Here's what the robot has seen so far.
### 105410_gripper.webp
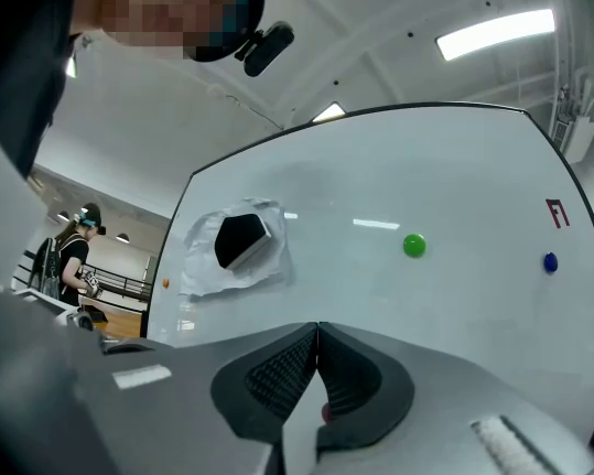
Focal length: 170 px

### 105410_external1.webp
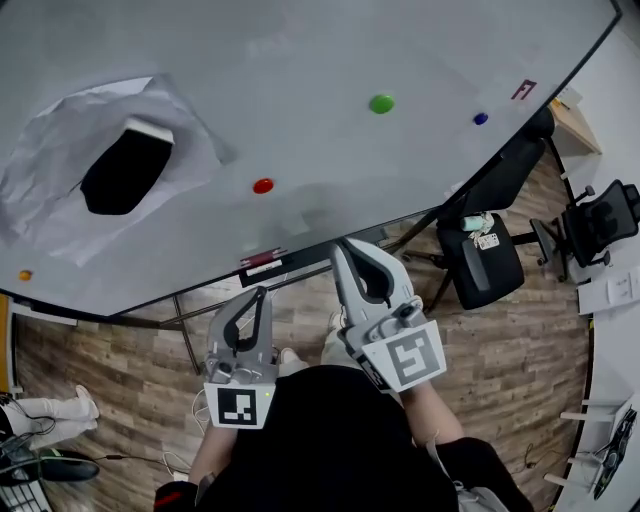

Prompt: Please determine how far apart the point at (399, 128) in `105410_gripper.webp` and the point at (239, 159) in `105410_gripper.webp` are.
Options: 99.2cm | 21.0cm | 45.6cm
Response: 45.6cm

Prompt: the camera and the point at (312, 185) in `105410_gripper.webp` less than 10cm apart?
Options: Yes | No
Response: No

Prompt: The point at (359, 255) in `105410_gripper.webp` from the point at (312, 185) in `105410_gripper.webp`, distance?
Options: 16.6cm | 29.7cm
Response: 16.6cm

